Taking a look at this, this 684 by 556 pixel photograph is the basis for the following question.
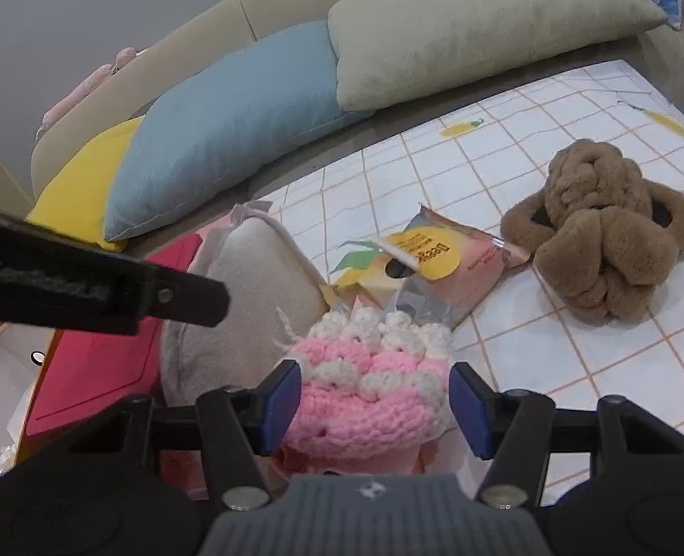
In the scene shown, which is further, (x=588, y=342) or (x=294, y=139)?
(x=294, y=139)

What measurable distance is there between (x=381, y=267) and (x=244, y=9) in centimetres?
112.0

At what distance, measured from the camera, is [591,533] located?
44 millimetres

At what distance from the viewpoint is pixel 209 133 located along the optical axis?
55.7 cm

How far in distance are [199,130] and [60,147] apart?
105.9 centimetres

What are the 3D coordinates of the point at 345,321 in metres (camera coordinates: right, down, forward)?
(0.002, 0.022, 0.219)

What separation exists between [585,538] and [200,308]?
0.422ft

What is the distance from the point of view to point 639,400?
0.177 metres

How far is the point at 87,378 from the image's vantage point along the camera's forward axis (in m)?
0.196

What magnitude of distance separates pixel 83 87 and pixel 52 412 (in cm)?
149.1

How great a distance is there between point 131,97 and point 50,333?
3.335 ft

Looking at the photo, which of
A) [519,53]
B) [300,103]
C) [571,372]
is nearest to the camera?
[571,372]

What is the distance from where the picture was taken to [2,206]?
236.5 cm

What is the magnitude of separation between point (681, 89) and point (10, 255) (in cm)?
72.7

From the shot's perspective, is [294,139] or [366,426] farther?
[294,139]

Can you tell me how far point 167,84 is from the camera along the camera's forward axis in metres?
1.136

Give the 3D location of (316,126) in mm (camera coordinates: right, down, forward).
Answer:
(-34, -194, 545)

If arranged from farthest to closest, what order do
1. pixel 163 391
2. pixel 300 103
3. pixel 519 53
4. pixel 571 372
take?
1. pixel 300 103
2. pixel 519 53
3. pixel 571 372
4. pixel 163 391

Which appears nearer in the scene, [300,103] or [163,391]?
[163,391]

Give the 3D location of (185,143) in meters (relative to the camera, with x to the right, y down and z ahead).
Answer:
(-0.221, -0.186, 0.572)

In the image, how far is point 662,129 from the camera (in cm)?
29.6

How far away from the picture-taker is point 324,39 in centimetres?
63.3

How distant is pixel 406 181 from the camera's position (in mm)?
407
